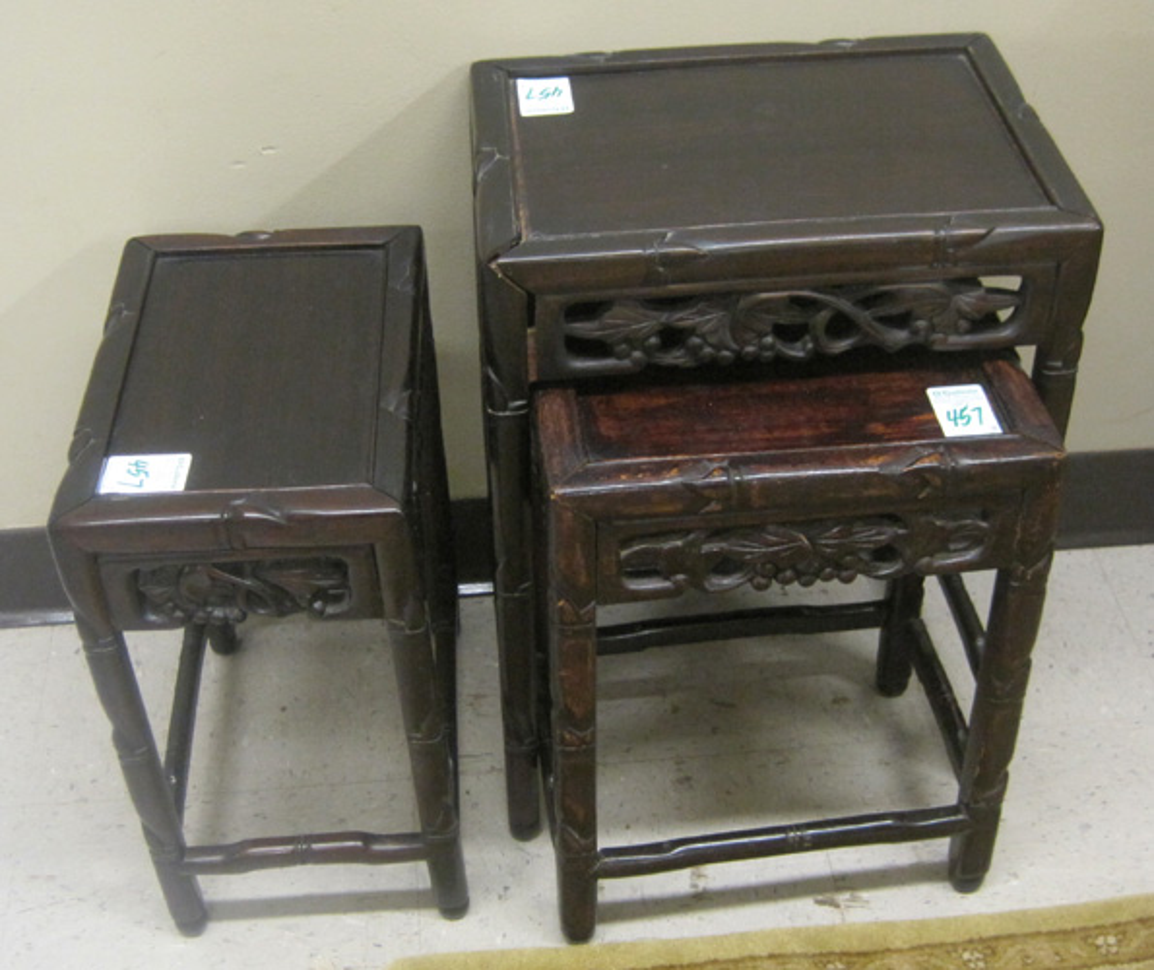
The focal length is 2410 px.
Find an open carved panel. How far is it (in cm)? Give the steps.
Position in the image: (788, 324)
Endpoints: (544, 340), (1025, 309)
Size in the image = √((1025 − 544)² + (340 − 309)²) = 482 px
True size ≈ 34.6 cm
Distance from the camera = focal length × true size / size in the image = 2410 × 34.6 / 482 = 173.0 cm
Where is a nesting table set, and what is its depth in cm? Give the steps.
Position in the image: (625, 423)
Endpoints: (74, 602), (1090, 268)
Size in the image = √((1090 − 74)² + (602 − 268)²) = 1069 px
True size ≈ 78.0 cm
Distance from the camera = focal length × true size / size in the image = 2410 × 78.0 / 1069 = 175.8 cm
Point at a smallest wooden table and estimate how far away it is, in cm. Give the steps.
Position in the image: (266, 507)
Endpoints: (255, 233), (284, 862)
Size in the image = √((284 − 255)² + (862 − 233)²) = 630 px
True size ≈ 46.8 cm
Distance from the camera = focal length × true size / size in the image = 2410 × 46.8 / 630 = 179.0 cm
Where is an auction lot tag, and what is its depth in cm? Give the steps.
Position in the image: (144, 474)
Endpoints: (101, 478), (191, 466)
Size in the image = √((191 − 101)² + (478 − 466)²) = 91 px
True size ≈ 6.5 cm
Distance from the camera = focal length × true size / size in the image = 2410 × 6.5 / 91 = 172.1 cm
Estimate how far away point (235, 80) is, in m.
1.94
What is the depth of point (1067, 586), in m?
2.33
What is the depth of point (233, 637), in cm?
226.2
